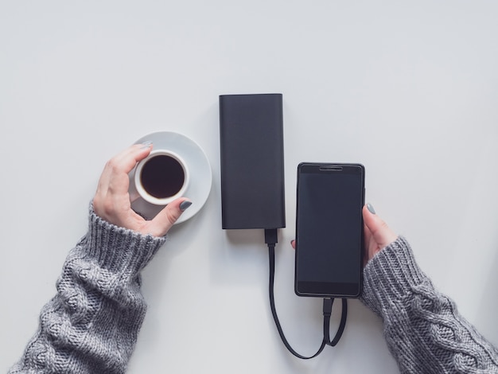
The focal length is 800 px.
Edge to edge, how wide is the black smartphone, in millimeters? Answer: 71 millimeters
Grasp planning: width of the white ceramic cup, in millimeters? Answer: 60 millimeters
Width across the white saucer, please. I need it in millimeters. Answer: 96 millimeters
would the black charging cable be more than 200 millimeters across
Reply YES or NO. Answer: NO
